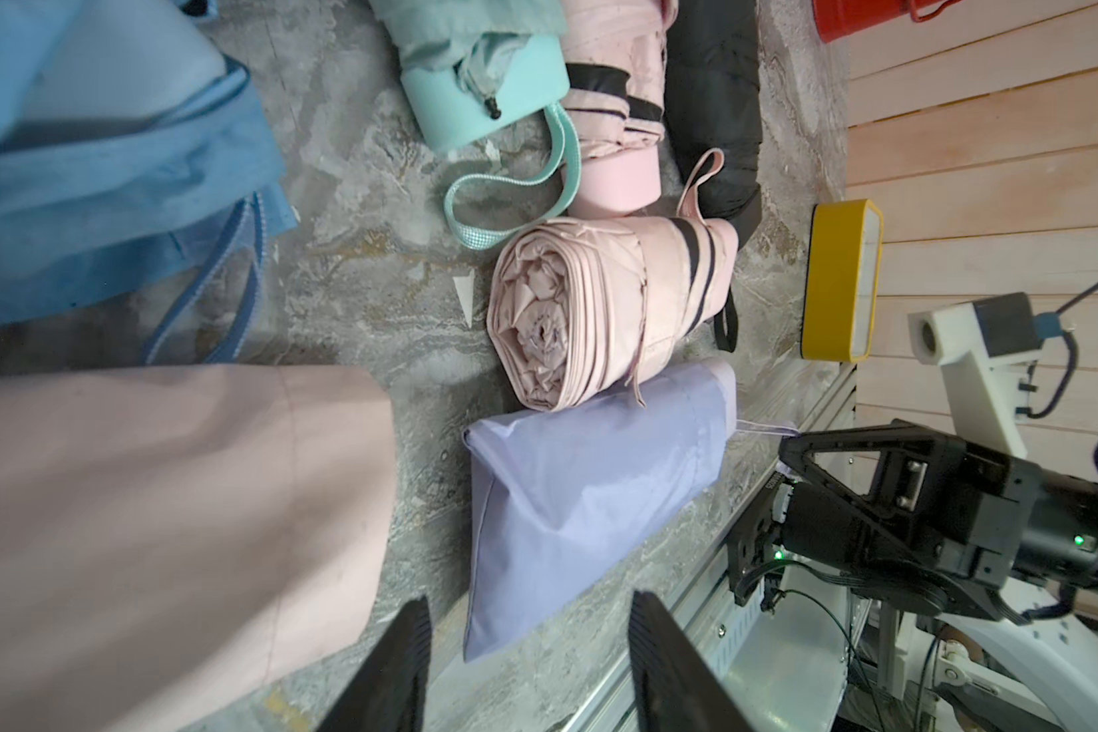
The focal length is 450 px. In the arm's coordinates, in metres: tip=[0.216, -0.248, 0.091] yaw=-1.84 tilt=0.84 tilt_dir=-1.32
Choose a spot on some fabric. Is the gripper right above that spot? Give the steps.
Fabric: pixel (584, 476)
Spot straight below the gripper: (373, 506)
Error right in the image ≈ 0.065 m
Error up in the image ≈ 0.002 m
Image right, in the arm's axes = (cos(yaw), sin(yaw)) = (cos(-1.84), sin(-1.84)) = (-0.266, -0.964)
Image up, in the arm's axes = (-sin(yaw), cos(yaw)) = (0.964, -0.266)
Move = error right × image right + error up × image up = 0.065 × (-0.266, -0.964) + 0.002 × (0.964, -0.266) = (-0.015, -0.063) m
Goal = tip + move = (0.216, -0.248) + (-0.015, -0.063) = (0.201, -0.311) m
Length of the move = √((-0.015)² + (-0.063)²) = 0.065 m
Lined up (within 0.02 m)? 0.065 ≥ 0.02, so no
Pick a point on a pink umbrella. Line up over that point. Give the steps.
Pink umbrella: pixel (606, 288)
Spot straight below the gripper: (373, 506)
Error right in the image ≈ 0.061 m
Error up in the image ≈ 0.068 m
Image right, in the arm's axes = (cos(yaw), sin(yaw)) = (cos(-1.84), sin(-1.84)) = (-0.266, -0.964)
Image up, in the arm's axes = (-sin(yaw), cos(yaw)) = (0.964, -0.266)
Move = error right × image right + error up × image up = 0.061 × (-0.266, -0.964) + 0.068 × (0.964, -0.266) = (0.049, -0.077) m
Goal = tip + move = (0.216, -0.248) + (0.049, -0.077) = (0.265, -0.325) m
Length of the move = √(0.049² + (-0.077)²) = 0.091 m
Lined up before the move (within 0.02 m)? 0.091 ≥ 0.02, so no
